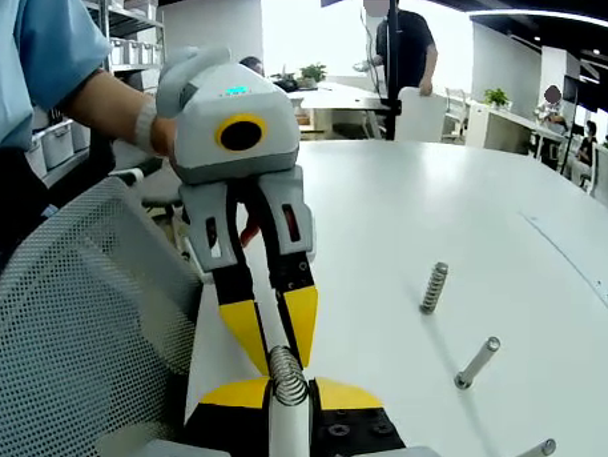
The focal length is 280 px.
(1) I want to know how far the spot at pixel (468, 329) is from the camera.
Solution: 241 millimetres, roughly.
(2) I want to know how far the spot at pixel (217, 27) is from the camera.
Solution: 3516 millimetres, roughly.
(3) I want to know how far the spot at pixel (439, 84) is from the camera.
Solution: 3836 millimetres, roughly.
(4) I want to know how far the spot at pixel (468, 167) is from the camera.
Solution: 666 millimetres, roughly.
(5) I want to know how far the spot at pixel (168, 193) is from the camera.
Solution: 1491 millimetres, roughly.
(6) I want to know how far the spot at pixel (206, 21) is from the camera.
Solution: 3453 millimetres, roughly.
